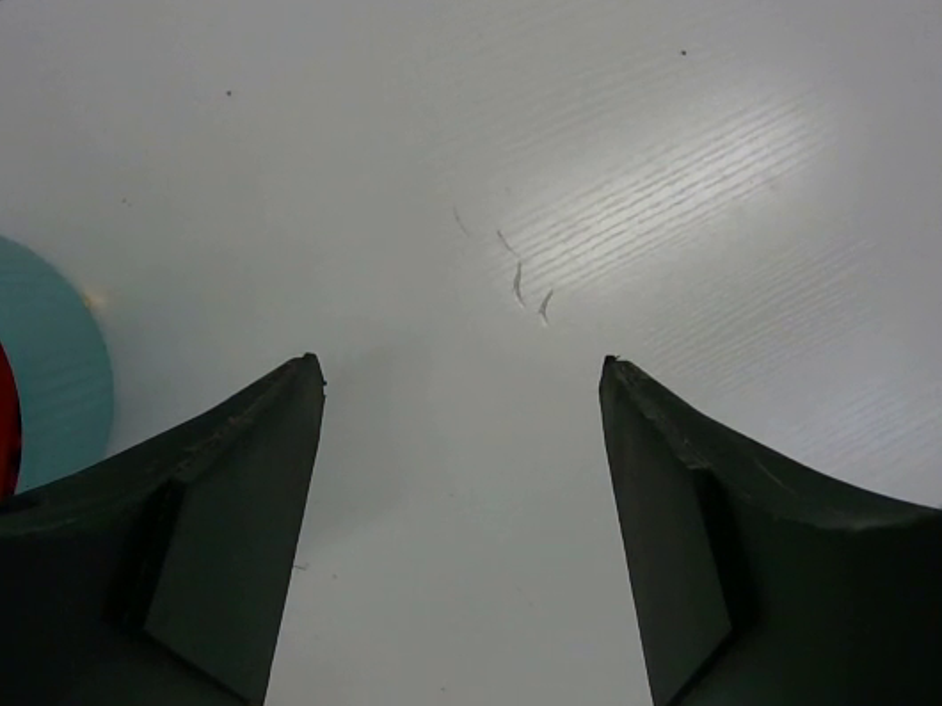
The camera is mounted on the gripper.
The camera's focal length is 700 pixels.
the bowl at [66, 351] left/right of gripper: left
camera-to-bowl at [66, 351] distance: 255 millimeters
